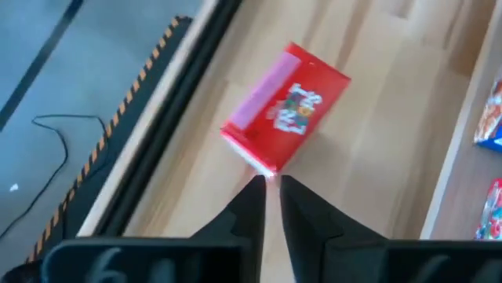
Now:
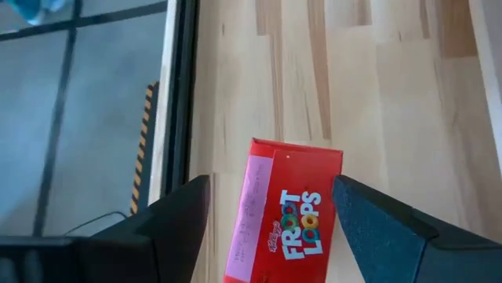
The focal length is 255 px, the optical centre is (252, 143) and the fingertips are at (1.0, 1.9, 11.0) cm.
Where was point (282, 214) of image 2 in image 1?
[287, 98]
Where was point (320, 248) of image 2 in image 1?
[303, 131]
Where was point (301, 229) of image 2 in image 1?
[296, 113]
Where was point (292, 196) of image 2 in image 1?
[301, 90]
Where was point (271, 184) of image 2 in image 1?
[289, 75]
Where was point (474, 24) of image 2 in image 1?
[480, 53]
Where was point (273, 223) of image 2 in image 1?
[278, 101]
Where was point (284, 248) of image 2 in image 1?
[277, 120]
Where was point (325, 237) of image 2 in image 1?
[310, 126]
